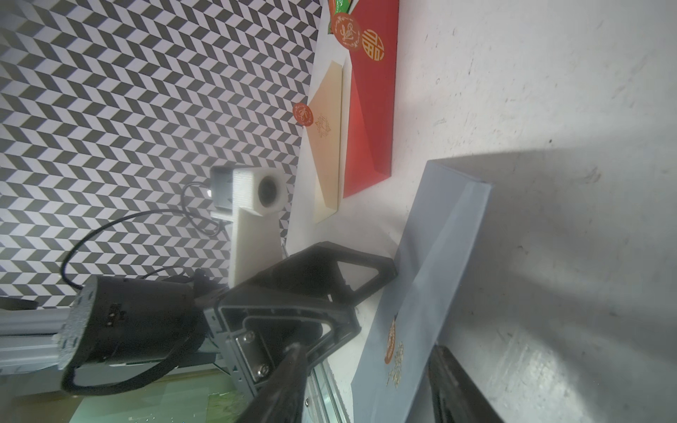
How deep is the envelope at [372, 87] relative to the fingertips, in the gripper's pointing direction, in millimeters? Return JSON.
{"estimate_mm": 166}
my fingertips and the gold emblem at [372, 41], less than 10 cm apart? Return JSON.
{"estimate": false}
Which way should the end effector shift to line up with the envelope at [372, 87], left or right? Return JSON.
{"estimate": "right"}
